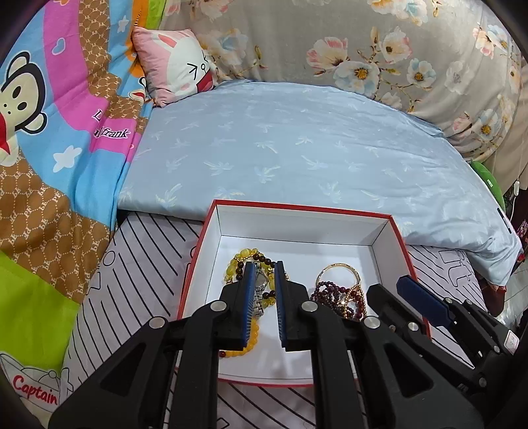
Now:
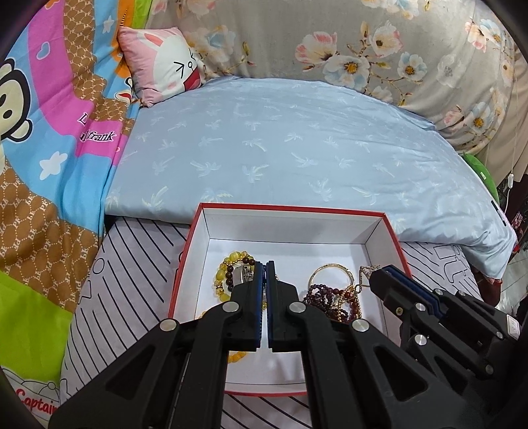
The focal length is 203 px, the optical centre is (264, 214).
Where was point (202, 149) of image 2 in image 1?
[216, 149]
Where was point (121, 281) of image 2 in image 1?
[132, 274]
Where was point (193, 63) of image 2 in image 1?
[206, 65]
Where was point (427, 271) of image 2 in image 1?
[432, 274]
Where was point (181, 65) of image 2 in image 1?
[195, 67]
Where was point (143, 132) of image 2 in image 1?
[156, 130]
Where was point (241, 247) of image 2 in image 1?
[252, 244]
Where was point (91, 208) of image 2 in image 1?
[104, 202]
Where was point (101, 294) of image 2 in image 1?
[110, 286]
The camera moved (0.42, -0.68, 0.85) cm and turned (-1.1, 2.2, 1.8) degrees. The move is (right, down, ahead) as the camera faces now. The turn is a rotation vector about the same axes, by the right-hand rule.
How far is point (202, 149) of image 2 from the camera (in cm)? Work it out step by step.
Match in image 1: (216, 149)
Lens distortion: small
With the camera's turn undone = (216, 149) rotated by (1.1, -2.2, -1.8) degrees = (205, 146)
Parallax in x = 205 - 202 = 3 px, too small to triangulate
Depth: about 34.8 cm
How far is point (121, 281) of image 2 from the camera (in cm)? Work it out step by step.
Match in image 1: (132, 274)
Lens distortion: too large to triangulate
Depth: about 20.3 cm
